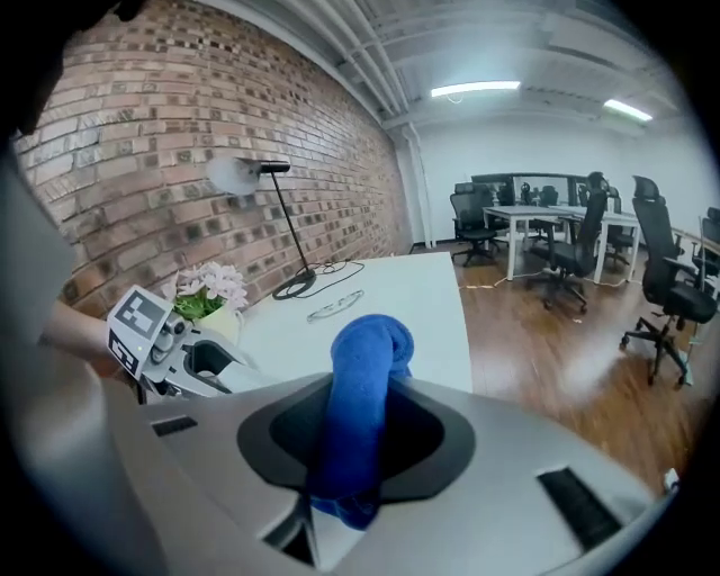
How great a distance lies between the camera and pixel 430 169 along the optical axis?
109.61 inches

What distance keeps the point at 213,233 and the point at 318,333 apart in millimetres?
456

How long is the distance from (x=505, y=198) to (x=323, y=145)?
141.79 inches

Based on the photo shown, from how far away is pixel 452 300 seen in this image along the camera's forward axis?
297 mm

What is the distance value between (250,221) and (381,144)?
2531 mm

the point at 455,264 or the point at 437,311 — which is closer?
the point at 437,311

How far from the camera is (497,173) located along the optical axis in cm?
235.4

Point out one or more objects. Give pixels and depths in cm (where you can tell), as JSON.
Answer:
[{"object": "blue cloth", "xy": [363, 383], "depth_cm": 7.8}, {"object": "brick wall", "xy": [169, 113]}]

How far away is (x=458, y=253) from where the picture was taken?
2.51 metres

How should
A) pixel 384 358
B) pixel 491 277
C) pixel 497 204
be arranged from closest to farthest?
pixel 384 358, pixel 491 277, pixel 497 204

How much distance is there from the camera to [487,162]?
91.88 inches

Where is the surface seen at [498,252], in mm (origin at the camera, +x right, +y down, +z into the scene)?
(2376, -569, 2348)

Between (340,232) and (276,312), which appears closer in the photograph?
(276,312)

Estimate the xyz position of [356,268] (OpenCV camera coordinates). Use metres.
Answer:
(-0.009, -0.068, 0.640)

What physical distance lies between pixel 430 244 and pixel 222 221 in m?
3.58

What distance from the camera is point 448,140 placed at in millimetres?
2401

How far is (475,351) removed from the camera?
96.9 cm

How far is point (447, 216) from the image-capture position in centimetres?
305.5
